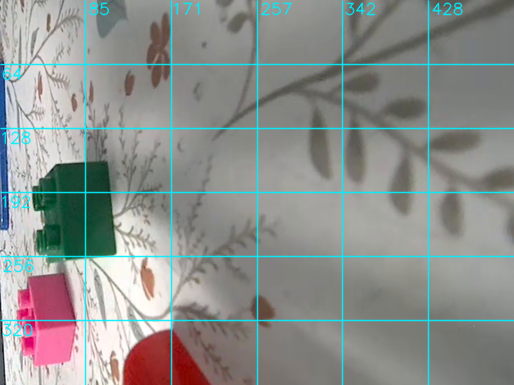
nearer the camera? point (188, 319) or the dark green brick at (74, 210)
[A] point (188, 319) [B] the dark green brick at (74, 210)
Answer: [A]
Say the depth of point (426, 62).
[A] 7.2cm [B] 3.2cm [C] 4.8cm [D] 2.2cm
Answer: [A]
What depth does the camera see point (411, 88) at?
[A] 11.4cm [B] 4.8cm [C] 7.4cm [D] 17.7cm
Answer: [C]
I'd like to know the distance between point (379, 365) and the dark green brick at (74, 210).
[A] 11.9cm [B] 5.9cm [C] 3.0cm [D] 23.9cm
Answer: [A]
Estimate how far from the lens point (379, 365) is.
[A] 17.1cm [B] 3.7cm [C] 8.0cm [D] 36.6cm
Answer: [C]
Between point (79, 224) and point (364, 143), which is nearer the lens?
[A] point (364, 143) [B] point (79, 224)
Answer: [A]
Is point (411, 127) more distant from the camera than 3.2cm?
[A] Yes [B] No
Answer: [A]
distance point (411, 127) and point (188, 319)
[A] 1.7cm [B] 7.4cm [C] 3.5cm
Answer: [B]
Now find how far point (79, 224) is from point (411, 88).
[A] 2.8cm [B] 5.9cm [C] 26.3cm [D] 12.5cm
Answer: [D]
